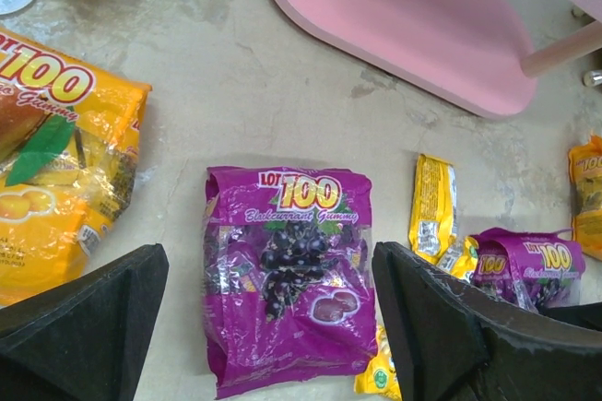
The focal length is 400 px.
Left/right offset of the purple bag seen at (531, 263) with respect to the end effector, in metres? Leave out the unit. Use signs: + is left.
-0.252
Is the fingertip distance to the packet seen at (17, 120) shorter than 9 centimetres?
No.
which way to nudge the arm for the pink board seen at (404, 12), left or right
right
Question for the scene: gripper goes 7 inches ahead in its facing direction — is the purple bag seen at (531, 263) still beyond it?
No.
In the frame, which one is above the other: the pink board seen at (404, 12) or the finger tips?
The pink board seen at (404, 12).
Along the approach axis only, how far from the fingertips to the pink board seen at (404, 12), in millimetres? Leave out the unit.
356
